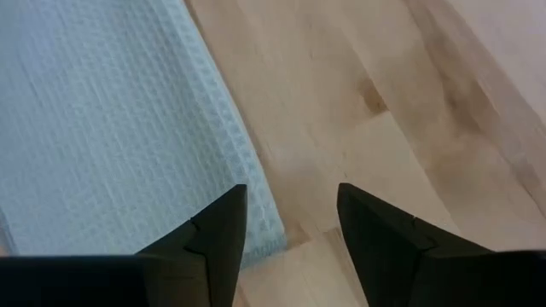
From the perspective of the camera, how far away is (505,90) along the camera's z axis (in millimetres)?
138

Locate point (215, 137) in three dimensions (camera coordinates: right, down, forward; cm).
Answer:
(-3.3, -0.9, 16.4)

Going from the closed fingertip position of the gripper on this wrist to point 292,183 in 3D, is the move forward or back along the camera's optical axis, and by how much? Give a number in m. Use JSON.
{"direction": "forward", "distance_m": 0.049}

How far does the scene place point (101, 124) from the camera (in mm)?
182

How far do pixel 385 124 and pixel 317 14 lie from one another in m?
0.07

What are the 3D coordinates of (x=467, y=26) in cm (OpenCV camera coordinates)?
(10.2, -6.5, 14.2)

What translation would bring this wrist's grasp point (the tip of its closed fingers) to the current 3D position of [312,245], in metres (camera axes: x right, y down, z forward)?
(0.013, 0.033, 0.046)

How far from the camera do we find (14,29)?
0.653 feet

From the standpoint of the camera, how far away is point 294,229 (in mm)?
157

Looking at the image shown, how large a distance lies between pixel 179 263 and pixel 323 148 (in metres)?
0.12

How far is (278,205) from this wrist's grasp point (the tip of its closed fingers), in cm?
5.2

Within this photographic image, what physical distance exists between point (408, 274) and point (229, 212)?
0.155 feet

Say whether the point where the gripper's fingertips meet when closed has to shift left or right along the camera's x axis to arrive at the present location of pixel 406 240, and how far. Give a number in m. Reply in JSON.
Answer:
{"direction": "right", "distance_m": 0.021}

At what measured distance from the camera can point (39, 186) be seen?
19.0 cm

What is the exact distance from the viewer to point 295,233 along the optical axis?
0.515 feet

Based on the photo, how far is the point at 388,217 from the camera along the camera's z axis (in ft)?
0.25

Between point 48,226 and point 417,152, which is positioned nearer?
point 417,152

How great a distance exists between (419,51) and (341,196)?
9.7cm

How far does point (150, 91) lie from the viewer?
6.90 inches

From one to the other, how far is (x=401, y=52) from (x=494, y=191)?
0.09 m

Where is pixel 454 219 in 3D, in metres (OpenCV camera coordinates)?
(0.094, 0.034, 0.141)

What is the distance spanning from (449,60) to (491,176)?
63mm

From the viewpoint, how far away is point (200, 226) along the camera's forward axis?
7.0cm

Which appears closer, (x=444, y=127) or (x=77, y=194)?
(x=444, y=127)
